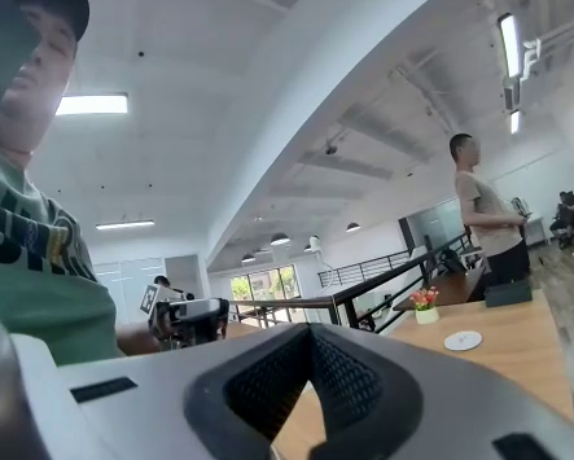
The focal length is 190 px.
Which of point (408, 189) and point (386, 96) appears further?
point (408, 189)

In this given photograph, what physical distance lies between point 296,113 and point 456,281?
2.010 metres

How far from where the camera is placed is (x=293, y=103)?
1342 mm

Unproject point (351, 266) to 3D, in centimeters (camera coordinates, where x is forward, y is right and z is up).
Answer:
(764.6, 263.9, -150.1)

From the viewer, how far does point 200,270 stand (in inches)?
198.95

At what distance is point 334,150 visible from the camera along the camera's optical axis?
2.873 metres

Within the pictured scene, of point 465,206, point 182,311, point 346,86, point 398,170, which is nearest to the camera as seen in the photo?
point 182,311

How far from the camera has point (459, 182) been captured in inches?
44.79

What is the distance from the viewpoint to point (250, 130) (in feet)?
6.956

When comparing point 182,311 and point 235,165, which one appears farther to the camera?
point 235,165

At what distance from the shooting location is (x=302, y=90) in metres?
1.242

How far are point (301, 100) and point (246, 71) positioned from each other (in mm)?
1507

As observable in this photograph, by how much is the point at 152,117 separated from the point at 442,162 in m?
7.283

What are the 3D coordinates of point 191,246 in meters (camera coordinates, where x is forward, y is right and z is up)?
(5.080, -2.587, -0.447)

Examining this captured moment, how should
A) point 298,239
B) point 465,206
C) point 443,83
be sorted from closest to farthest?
point 465,206, point 443,83, point 298,239

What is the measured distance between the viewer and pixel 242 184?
232.2 cm

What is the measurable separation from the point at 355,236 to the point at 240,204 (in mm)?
6190

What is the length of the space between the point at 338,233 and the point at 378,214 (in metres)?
1.959

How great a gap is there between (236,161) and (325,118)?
1.711m

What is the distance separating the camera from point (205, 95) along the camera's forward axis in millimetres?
2310

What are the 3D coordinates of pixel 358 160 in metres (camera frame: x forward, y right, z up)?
(4.919, 1.908, 1.921)

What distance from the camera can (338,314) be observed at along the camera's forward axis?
1.192 metres

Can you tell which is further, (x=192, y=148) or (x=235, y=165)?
(x=192, y=148)
